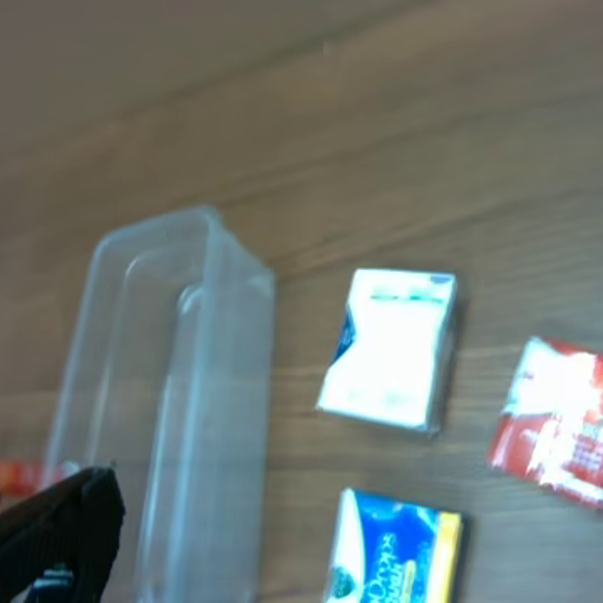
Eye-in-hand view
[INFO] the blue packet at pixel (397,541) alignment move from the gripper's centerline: 15 mm right, then 210 mm down
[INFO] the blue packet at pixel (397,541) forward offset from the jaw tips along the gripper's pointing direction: 176 mm
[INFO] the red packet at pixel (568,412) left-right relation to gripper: right
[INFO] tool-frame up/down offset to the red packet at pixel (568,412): 129 mm down
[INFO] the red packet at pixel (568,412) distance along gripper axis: 202 mm
